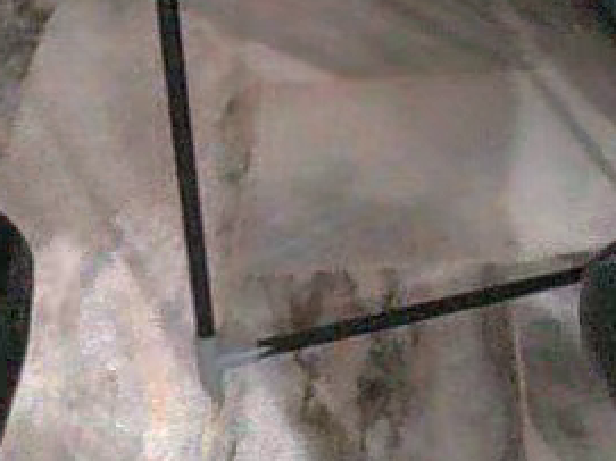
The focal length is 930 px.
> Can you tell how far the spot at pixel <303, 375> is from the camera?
Approximately 90.1 cm
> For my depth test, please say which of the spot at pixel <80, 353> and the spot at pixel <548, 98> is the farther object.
The spot at pixel <548, 98>
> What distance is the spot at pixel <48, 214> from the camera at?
Approximately 100.2 cm
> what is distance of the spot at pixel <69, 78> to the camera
Approximately 114.4 cm
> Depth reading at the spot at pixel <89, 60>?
Approximately 116.9 cm
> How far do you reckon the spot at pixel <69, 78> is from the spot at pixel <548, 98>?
Approximately 60.9 cm
